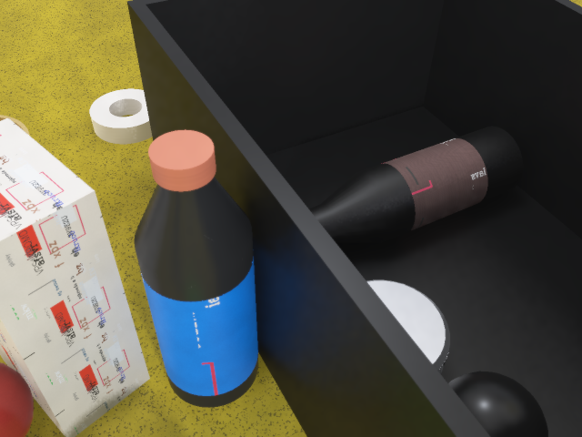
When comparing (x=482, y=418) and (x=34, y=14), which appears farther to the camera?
(x=34, y=14)

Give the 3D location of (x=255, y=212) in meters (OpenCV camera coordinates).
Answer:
(-0.019, -0.003, 0.315)

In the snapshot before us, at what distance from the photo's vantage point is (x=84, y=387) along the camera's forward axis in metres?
0.35

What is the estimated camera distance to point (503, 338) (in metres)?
0.42

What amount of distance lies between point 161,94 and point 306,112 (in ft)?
0.57

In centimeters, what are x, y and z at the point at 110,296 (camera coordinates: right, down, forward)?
(-9.9, 4.3, 32.8)

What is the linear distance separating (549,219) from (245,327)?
1.009ft

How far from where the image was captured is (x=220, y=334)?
0.33m

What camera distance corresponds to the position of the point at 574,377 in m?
0.40

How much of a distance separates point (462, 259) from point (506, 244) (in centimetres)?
4.4

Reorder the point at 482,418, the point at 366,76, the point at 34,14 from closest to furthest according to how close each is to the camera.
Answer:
the point at 482,418 → the point at 366,76 → the point at 34,14

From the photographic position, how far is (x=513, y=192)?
0.54 m

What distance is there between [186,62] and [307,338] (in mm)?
183

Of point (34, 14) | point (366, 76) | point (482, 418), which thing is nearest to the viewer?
point (482, 418)

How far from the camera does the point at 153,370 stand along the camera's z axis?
0.41 metres

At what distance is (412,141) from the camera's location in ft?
1.93

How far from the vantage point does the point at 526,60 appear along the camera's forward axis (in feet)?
1.59

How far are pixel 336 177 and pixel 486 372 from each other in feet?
0.84

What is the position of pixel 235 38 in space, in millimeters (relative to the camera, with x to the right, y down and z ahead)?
(-44, -143, 472)

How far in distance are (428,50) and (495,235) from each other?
20.5cm

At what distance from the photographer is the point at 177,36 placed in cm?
44.8

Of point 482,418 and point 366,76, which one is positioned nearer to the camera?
point 482,418
